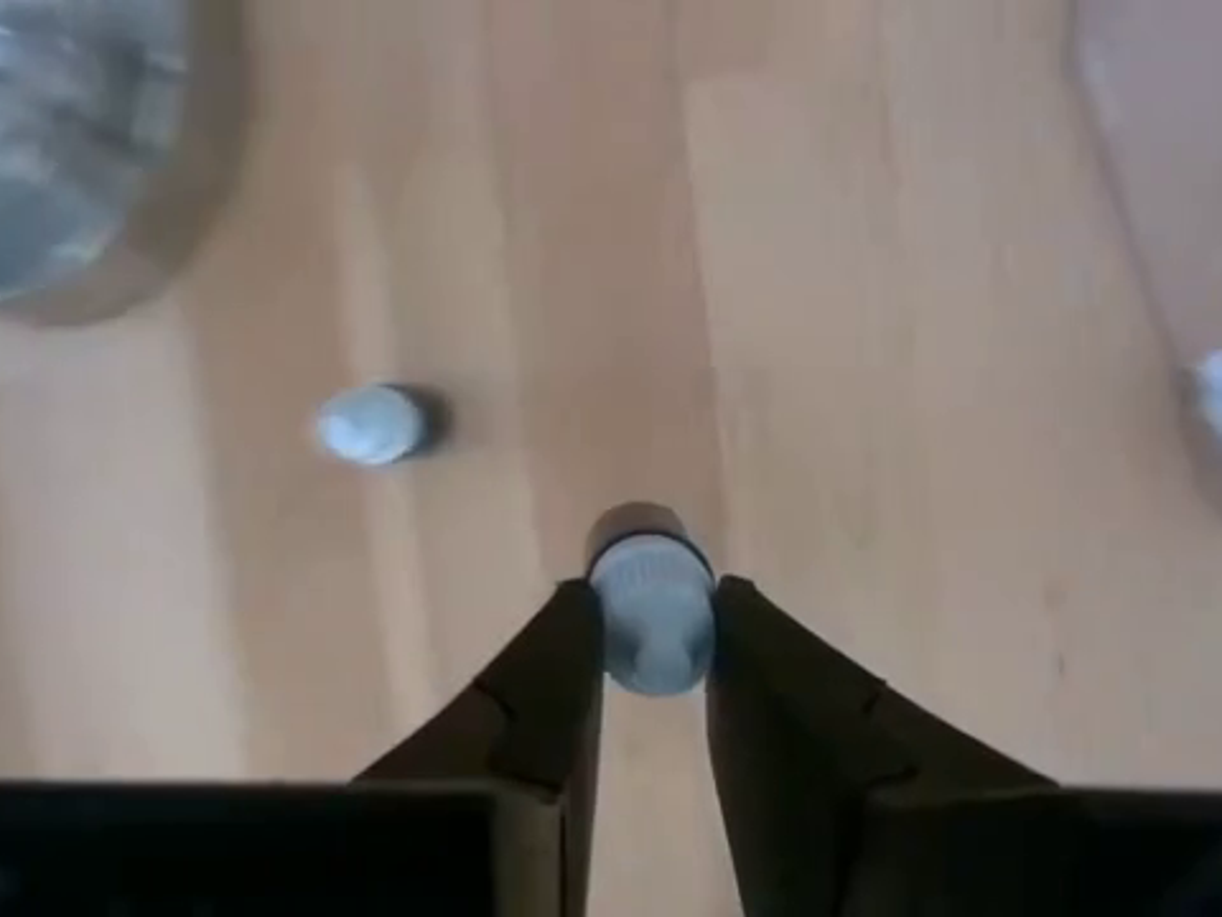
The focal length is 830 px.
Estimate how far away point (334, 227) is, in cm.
22.0
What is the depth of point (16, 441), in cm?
23.8
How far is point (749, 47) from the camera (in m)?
0.20
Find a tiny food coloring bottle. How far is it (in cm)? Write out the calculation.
Pixel: (645, 592)
Opposite edges: (602, 599), (711, 599)
Span in the image = 711 - 602 = 109 px
Real span ≈ 1.3 cm
Depth = focal length · real span / span in the image = 830 · 1.3 / 109 = 9.9 cm
